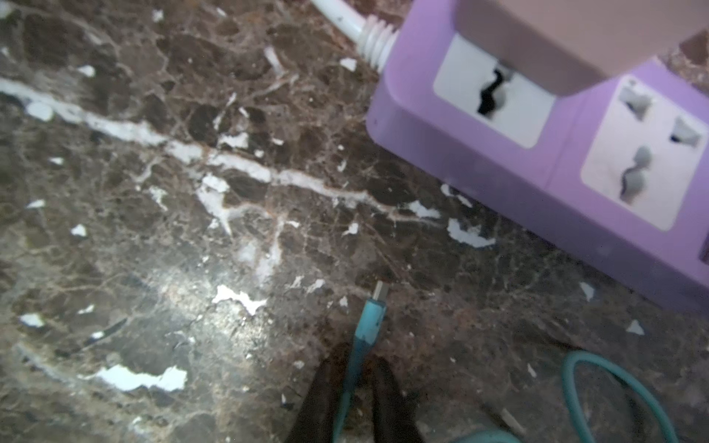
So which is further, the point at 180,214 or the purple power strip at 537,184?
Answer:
The point at 180,214 is the more distant one.
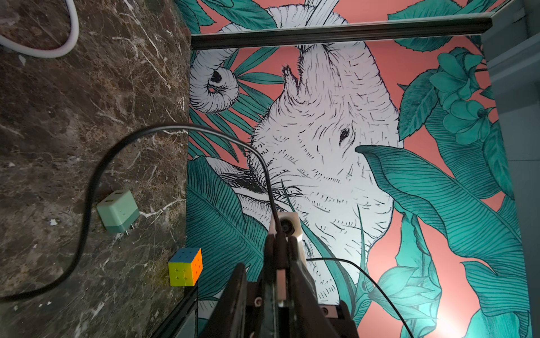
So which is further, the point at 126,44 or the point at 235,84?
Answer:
The point at 235,84 is the more distant one.
